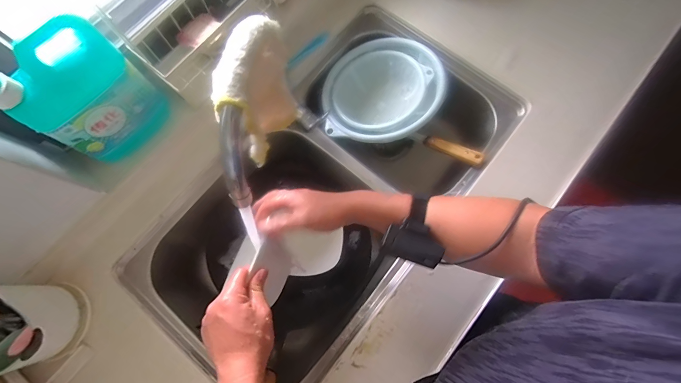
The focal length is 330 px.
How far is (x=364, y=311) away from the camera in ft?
1.825

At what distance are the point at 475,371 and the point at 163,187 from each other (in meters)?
0.562

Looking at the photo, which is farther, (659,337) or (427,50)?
(427,50)

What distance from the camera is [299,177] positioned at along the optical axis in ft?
2.399

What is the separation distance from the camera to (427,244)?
0.383 meters

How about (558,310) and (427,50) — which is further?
(427,50)

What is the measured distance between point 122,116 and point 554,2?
111.9 cm

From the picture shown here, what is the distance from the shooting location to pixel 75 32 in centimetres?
37.4

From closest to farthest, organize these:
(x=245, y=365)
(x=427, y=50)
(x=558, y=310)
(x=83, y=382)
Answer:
(x=558, y=310) → (x=245, y=365) → (x=83, y=382) → (x=427, y=50)

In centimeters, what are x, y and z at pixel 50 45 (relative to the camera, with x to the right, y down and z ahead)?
(-33.4, -16.9, 36.5)

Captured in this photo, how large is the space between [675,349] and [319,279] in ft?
1.820

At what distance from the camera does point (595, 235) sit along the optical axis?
29.2 centimetres

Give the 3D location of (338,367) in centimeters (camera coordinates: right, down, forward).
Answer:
(-0.3, 27.4, 51.1)

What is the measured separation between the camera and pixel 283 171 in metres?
0.724

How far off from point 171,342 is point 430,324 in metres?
0.421

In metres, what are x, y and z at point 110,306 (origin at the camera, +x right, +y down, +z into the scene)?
(-0.377, 0.187, 0.526)

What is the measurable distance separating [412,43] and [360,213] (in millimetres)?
426

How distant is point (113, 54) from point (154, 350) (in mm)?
446

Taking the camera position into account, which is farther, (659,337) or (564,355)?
(564,355)

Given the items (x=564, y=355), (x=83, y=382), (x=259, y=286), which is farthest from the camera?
(x=83, y=382)

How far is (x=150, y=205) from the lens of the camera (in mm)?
583

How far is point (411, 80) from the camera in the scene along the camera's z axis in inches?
26.84

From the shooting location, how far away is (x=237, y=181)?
1.140 ft
